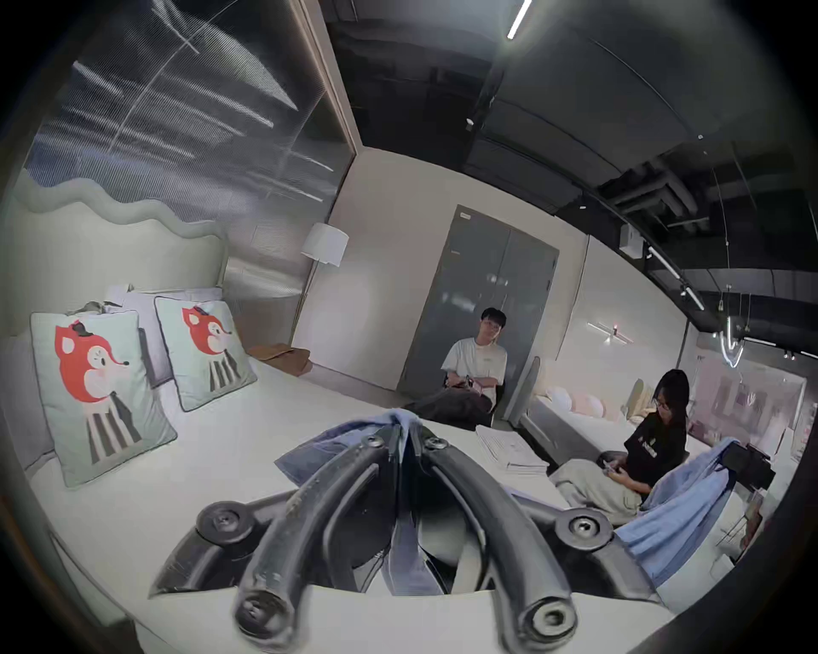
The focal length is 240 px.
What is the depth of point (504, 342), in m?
2.766
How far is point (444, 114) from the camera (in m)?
2.403
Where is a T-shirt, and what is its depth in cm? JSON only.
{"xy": [473, 359], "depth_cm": 175.5}
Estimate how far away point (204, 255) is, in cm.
92.6
